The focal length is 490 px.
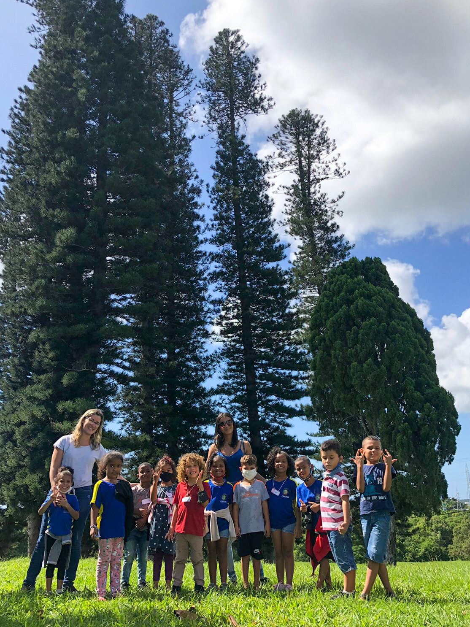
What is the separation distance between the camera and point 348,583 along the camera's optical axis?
15.1 ft

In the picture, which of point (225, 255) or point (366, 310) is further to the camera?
point (225, 255)

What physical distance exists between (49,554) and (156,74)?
74.9 ft

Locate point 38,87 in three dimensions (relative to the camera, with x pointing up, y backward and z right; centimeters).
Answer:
(771, -1682, -669)

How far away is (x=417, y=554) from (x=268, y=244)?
25.0m

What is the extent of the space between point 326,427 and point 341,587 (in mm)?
11326

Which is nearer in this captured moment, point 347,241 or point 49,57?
point 49,57

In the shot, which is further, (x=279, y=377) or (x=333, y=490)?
(x=279, y=377)

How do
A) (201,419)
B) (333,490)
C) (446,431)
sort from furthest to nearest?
(201,419)
(446,431)
(333,490)

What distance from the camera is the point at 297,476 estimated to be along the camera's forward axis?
18.6 ft

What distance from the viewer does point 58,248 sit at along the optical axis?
14.7 metres

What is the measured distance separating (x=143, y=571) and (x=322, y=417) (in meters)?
11.5

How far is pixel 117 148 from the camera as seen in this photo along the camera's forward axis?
16.6 meters

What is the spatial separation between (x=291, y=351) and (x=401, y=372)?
5190 millimetres

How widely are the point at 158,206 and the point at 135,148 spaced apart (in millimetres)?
2092

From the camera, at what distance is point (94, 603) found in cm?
426

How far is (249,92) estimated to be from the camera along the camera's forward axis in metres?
23.2

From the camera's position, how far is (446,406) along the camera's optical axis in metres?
14.6

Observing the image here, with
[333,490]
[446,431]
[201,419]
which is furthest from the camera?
[201,419]

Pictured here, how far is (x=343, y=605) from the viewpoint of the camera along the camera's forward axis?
3949 mm

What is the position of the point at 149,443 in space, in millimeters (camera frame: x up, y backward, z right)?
(-4054, -15453, -2656)

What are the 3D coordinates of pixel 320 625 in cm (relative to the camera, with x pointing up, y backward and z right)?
(-208, -330, 57)

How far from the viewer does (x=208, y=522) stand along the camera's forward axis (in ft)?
18.0
